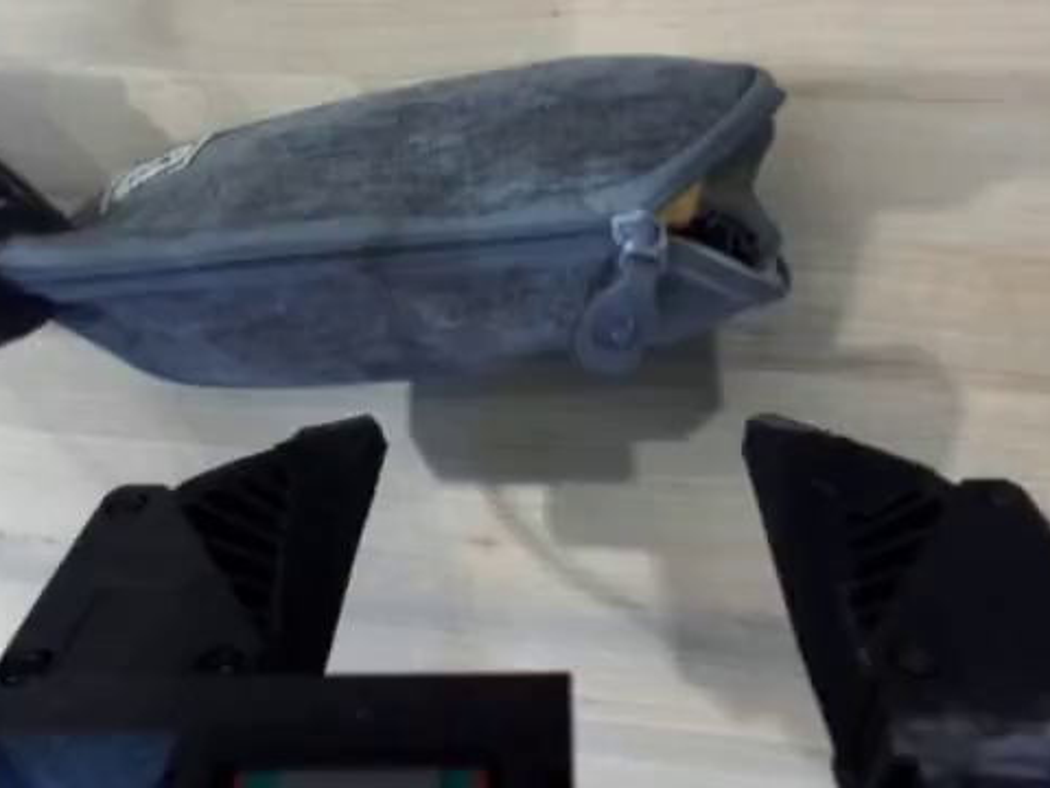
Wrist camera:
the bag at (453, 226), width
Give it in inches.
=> around 3.2 inches
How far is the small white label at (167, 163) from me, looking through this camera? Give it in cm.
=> around 24.2 centimeters
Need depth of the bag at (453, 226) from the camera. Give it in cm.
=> around 19.7 centimeters
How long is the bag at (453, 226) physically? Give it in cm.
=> around 20.6 centimeters
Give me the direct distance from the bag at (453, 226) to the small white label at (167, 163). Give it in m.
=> around 0.107 meters
